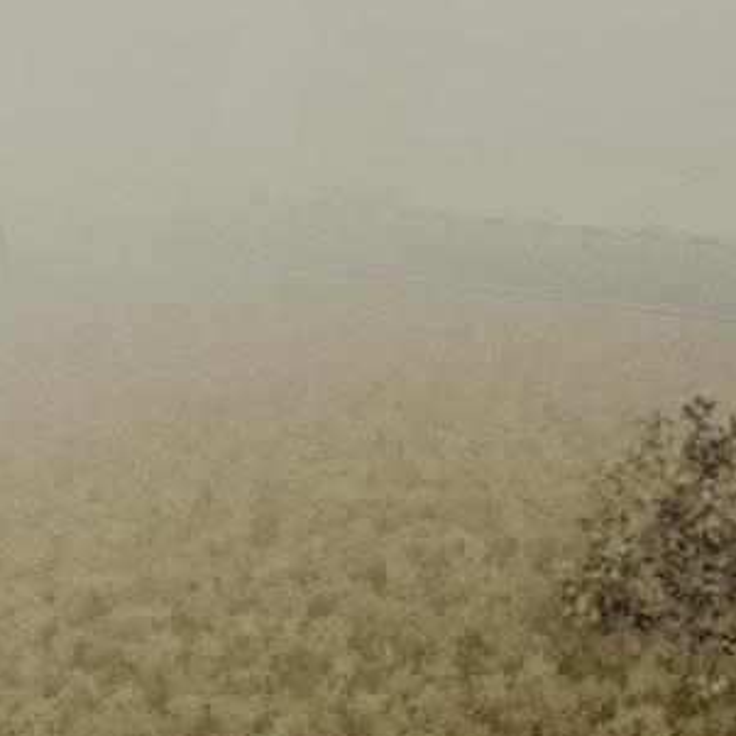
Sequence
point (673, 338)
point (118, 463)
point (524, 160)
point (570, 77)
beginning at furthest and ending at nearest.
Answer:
point (570, 77) > point (524, 160) > point (673, 338) > point (118, 463)

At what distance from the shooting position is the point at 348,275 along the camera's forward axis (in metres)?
26.9

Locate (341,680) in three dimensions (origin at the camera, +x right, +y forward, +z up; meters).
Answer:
(-0.29, 8.93, -3.59)

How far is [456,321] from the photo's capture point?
827 inches

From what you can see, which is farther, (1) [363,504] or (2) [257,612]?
(1) [363,504]

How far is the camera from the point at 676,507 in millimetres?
8607

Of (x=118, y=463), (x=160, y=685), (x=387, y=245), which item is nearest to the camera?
(x=160, y=685)

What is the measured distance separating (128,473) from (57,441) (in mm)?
2626

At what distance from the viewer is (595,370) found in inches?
693

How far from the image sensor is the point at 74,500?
502 inches

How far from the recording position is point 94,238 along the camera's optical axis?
32.8 meters

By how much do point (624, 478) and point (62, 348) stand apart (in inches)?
618

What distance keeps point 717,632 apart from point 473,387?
26.5 ft

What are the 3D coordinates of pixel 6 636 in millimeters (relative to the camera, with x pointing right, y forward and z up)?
(-4478, 9916, -3350)

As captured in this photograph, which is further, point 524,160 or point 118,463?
point 524,160

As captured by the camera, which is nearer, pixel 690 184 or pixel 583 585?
pixel 583 585

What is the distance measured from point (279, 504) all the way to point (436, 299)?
1184 cm

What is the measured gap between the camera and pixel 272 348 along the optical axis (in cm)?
1928
